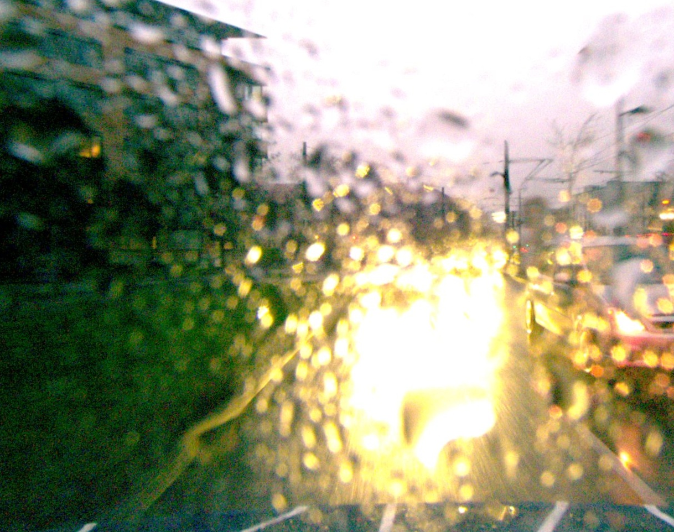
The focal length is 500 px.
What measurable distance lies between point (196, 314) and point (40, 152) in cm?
1178

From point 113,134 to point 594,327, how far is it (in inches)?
1659

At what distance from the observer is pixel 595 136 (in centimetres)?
1672

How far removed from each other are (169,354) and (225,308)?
511cm

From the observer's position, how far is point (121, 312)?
1225cm

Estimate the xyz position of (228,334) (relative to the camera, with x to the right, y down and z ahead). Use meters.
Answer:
(-1.81, 1.19, 9.18)

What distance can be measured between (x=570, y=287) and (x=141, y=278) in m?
21.9

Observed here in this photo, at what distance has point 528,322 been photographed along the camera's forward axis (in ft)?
27.2

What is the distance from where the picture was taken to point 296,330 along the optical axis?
9.44 m

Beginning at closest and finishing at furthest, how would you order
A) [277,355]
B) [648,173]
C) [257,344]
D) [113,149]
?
1. [277,355]
2. [257,344]
3. [648,173]
4. [113,149]

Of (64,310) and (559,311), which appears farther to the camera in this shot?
(64,310)

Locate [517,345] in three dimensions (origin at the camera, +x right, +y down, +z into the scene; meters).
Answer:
(3.00, 1.29, 7.95)

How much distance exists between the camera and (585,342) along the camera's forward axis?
5801mm

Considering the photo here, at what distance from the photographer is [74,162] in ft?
88.0

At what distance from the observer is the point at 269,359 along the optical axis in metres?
7.22

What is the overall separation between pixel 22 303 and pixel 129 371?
985 cm

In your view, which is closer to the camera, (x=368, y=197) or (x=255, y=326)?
(x=255, y=326)

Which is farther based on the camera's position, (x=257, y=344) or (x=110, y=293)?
(x=110, y=293)

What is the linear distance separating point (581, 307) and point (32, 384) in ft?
21.3

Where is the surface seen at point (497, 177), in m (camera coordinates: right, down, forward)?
(10.59, -5.79, 31.49)

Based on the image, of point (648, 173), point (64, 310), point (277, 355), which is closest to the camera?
point (277, 355)

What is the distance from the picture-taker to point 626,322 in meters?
5.63

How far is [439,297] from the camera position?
15.7 m
